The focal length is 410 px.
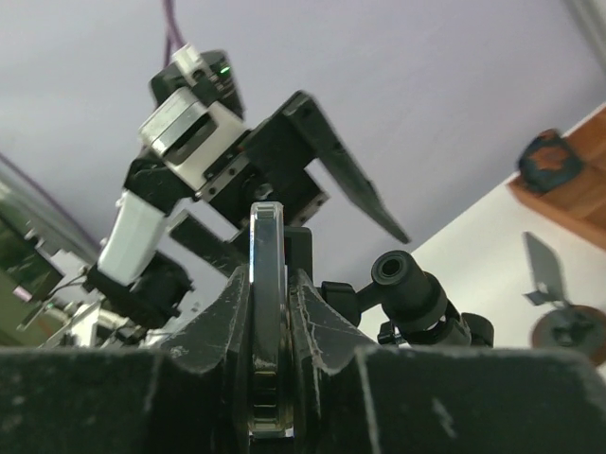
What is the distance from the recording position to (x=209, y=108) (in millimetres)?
271

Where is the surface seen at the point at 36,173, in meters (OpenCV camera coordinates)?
(-0.546, -0.110, 0.799)

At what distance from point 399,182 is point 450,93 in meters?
0.195

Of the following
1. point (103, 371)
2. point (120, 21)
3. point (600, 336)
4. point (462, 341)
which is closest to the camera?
point (103, 371)

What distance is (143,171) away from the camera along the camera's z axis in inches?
15.09

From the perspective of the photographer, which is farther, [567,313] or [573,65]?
[573,65]

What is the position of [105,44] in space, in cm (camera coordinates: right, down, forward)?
(-35.6, -32.9, 71.3)

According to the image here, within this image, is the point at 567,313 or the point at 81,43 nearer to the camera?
the point at 567,313

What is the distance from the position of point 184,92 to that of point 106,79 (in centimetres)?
59.8

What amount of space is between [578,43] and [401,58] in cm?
32.8

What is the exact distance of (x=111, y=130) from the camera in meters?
0.775

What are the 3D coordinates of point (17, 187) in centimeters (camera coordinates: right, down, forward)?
(-58.6, -8.1, 79.8)

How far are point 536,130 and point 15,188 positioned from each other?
1.064 meters

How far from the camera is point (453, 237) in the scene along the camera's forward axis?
81.8 centimetres

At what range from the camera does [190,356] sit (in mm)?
70

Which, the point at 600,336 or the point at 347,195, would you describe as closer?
the point at 347,195

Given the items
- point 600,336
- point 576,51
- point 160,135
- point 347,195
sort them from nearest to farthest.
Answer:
point 160,135
point 347,195
point 600,336
point 576,51

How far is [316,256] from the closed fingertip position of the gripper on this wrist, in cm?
78.5

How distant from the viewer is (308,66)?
76.1cm

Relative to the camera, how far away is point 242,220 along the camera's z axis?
1.057ft

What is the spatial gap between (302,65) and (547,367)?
2.590ft

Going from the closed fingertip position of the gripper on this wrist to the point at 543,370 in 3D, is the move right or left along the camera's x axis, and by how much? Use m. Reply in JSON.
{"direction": "right", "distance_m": 0.031}

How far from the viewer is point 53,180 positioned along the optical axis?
80.8 centimetres

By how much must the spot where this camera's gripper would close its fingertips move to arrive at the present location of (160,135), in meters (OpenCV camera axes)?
(-0.080, -0.076, 0.107)

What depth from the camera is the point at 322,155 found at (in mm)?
292

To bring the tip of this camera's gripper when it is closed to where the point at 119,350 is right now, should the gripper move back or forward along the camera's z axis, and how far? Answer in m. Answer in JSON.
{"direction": "back", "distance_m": 0.115}

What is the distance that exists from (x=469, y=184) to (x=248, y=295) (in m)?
0.867
